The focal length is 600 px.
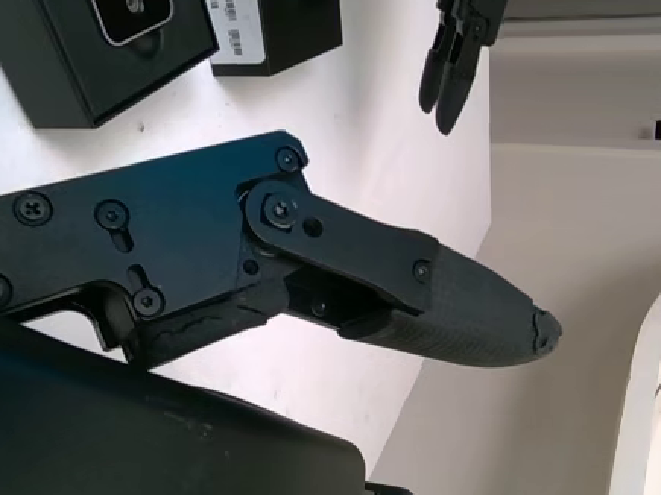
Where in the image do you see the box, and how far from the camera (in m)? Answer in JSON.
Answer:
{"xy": [23, 43], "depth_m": 0.222}

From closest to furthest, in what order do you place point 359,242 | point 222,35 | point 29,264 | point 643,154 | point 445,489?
1. point 29,264
2. point 359,242
3. point 222,35
4. point 445,489
5. point 643,154

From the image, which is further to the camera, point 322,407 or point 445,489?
point 445,489

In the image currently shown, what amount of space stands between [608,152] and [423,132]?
82.8cm

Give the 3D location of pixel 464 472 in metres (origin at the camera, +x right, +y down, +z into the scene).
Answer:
(0.204, 0.345, 0.890)

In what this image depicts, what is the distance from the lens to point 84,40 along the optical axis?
0.738ft

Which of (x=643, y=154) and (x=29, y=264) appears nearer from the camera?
(x=29, y=264)

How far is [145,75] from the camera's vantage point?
0.252m

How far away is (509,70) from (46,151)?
5.286 feet

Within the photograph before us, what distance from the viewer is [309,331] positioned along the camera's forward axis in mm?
489

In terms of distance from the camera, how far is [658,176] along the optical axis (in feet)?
4.019

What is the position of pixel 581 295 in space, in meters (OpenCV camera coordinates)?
(0.454, 0.088, 1.080)

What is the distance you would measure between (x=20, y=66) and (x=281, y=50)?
0.148 metres

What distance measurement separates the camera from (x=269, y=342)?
437 mm

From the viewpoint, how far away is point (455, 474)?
891 mm

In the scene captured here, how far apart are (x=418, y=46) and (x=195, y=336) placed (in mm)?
583

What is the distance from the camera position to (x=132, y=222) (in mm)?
79

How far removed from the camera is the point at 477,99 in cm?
82.2
